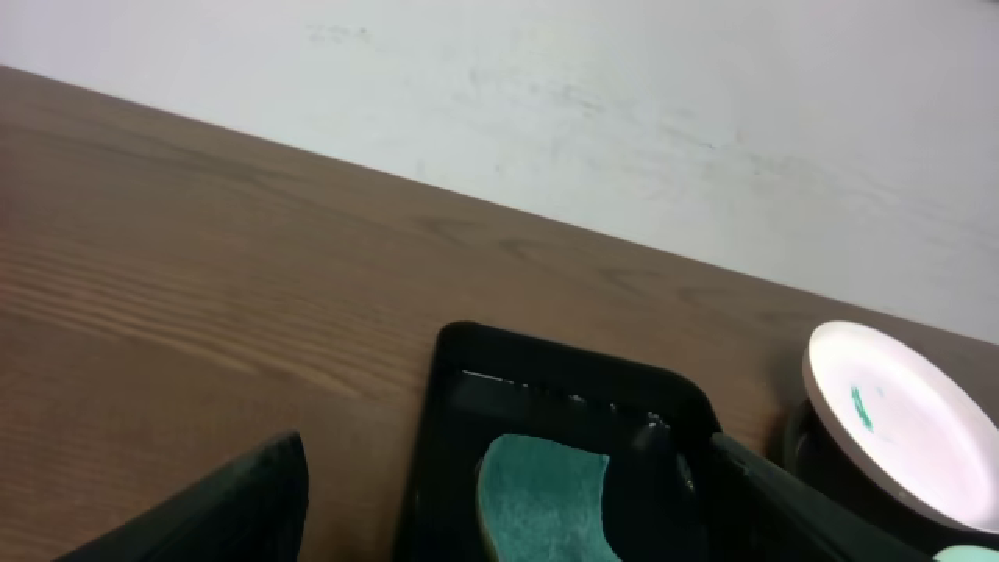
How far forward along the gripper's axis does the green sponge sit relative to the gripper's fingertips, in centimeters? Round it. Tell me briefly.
Roughly 11cm ahead of the tips.
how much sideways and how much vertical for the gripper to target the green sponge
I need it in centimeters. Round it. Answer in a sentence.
Shift it 2cm to the right and 14cm down.
